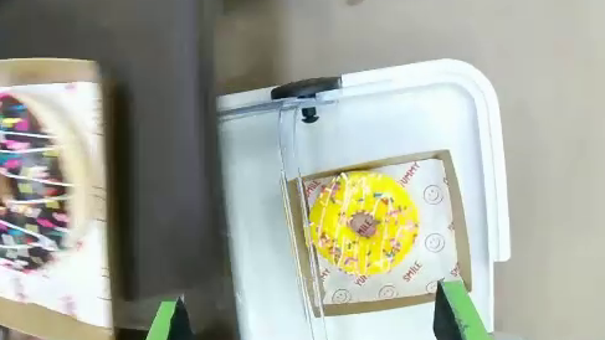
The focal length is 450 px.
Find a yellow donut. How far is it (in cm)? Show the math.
Position in the image: (363, 216)
Opposite edges: (321, 194), (409, 250)
Apparent size = √((409 − 321)² + (250 − 194)²) = 104 px
True size ≈ 9.0 cm
Depth = focal length × true size / apparent size = 450 × 9.0 / 104 = 38.9 cm
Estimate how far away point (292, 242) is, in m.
0.393
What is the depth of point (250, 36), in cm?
40.1
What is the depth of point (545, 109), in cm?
35.8
